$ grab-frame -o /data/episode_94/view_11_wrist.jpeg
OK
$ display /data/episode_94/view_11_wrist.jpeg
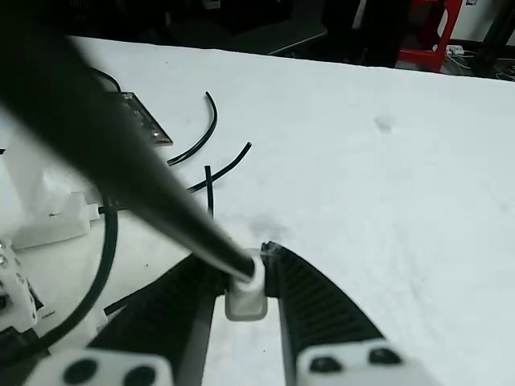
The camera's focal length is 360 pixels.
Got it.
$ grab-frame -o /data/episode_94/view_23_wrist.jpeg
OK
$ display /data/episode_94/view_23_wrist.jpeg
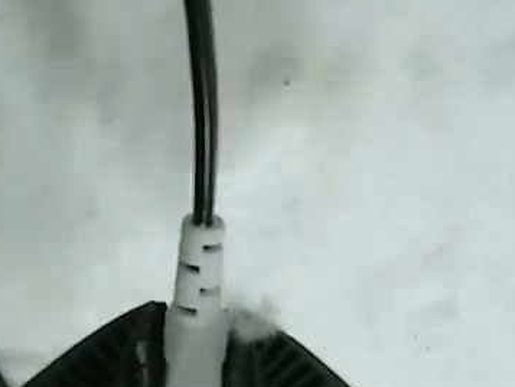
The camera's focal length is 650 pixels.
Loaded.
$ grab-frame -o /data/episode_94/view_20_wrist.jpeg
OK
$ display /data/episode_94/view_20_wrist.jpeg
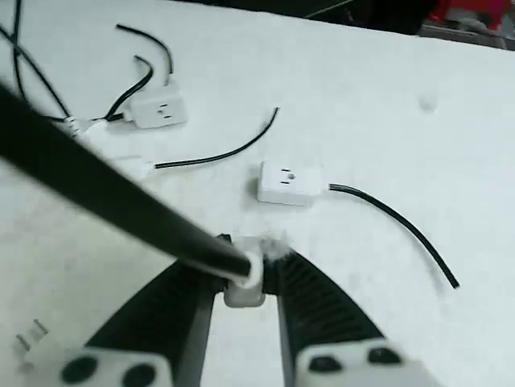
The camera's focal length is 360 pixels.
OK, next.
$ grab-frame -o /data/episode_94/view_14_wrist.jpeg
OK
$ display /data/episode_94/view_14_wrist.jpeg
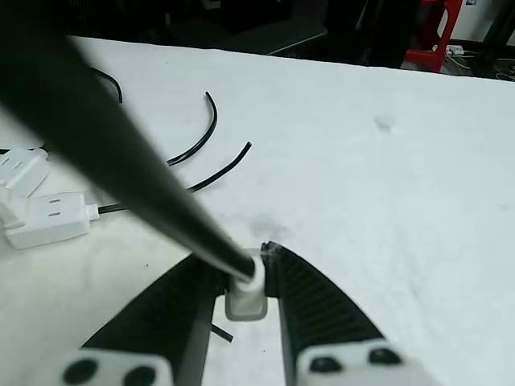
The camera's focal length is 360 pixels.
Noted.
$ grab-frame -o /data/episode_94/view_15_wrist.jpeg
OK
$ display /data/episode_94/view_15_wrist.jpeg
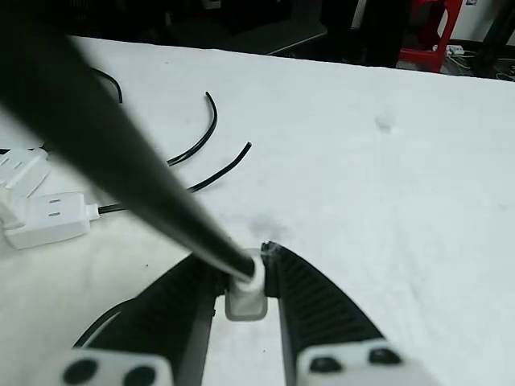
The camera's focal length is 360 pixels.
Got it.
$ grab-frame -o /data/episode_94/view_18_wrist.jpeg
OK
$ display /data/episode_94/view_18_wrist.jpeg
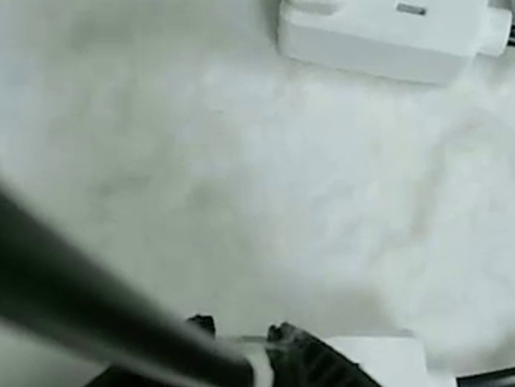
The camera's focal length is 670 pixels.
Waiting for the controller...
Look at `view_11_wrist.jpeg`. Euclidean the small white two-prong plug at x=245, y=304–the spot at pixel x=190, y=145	8.8 inches.
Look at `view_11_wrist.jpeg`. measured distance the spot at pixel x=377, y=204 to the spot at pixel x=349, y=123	4.1 inches.
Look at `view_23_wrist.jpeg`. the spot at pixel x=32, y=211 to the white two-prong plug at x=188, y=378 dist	2.4 inches.
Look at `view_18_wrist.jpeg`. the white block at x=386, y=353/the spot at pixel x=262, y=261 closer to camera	The white block at x=386, y=353.
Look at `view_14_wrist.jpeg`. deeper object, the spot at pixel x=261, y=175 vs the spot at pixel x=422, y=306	The spot at pixel x=261, y=175.
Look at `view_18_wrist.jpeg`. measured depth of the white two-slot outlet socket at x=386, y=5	6.5 inches.
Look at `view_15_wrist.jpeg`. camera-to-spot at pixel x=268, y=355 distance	8.2 inches.
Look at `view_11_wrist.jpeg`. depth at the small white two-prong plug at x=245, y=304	4.8 inches.
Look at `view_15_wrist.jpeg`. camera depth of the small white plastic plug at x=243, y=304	4.8 inches.
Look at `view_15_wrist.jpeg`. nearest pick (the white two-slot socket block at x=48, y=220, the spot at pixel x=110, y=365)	The spot at pixel x=110, y=365.
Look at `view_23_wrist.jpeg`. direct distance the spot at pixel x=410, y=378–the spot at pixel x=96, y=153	4.0 inches.
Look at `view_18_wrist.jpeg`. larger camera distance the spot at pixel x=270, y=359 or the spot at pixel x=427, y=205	The spot at pixel x=427, y=205.
